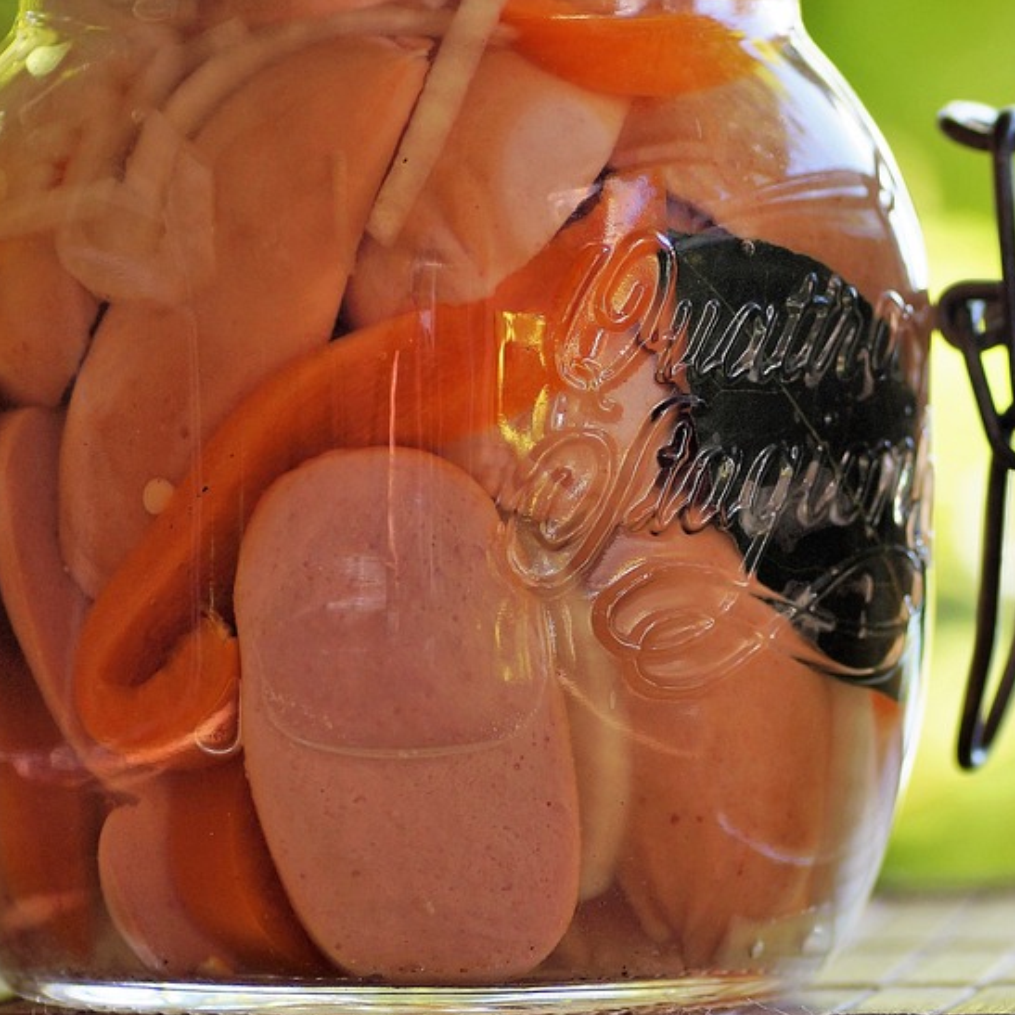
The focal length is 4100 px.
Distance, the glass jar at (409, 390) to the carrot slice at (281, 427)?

0.5 in

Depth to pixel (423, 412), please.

16.6 in

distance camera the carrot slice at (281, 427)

16.6 in

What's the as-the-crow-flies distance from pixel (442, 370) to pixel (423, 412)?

0.2 in

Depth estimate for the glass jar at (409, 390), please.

16.6 in

